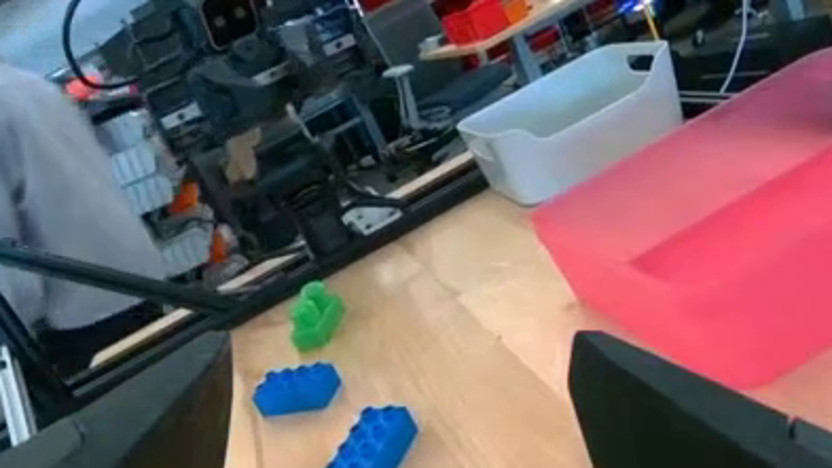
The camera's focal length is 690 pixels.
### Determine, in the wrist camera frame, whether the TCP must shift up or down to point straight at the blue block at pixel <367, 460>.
down

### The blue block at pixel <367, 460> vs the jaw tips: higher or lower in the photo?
lower

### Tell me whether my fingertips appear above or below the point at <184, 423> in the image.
above

